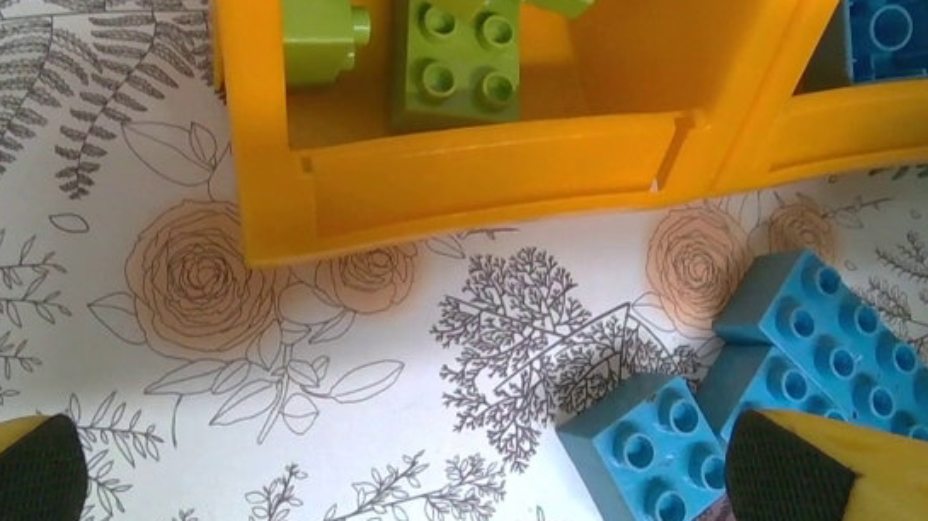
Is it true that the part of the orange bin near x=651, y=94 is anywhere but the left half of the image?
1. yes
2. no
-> 1. yes
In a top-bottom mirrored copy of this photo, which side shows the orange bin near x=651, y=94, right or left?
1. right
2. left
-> 1. right
